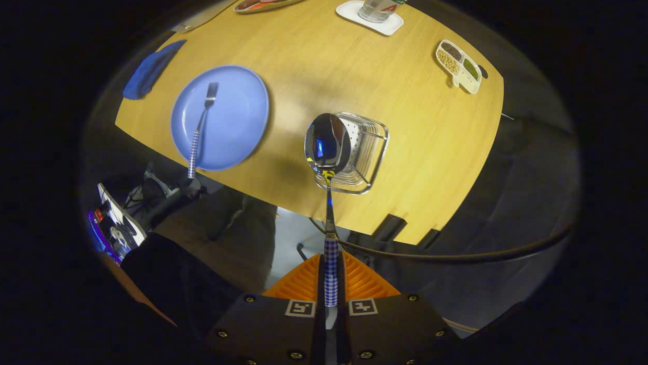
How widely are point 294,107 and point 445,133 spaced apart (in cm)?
31.8

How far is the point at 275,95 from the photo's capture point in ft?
0.806

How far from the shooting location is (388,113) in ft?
0.891

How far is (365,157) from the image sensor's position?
0.304 metres

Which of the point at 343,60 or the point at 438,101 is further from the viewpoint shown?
the point at 438,101

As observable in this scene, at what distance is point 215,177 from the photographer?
29.3cm

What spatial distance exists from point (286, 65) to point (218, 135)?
0.185 metres

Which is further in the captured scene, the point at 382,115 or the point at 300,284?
the point at 382,115

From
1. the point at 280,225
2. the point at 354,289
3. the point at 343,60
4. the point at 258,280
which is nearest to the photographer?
the point at 354,289

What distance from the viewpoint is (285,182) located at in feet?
1.030

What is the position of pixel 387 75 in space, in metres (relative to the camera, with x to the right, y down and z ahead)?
(0.111, -0.227, 0.239)

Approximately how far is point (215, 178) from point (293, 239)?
3.389ft

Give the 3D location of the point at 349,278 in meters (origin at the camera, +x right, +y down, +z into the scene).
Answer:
(0.016, 0.070, 0.092)

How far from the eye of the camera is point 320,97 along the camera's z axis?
0.836ft

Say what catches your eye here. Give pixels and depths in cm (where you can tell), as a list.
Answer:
- white coaster [388, 26]
- divided snack dish [459, 65]
- fork [200, 128]: 24.2 cm
- blue plate [220, 117]: 24.2 cm
- wooden table [328, 61]: 22.3 cm
- blue cloth [148, 71]

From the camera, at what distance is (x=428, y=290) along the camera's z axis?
0.608 metres

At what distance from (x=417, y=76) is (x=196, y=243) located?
24.67 inches

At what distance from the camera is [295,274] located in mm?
98
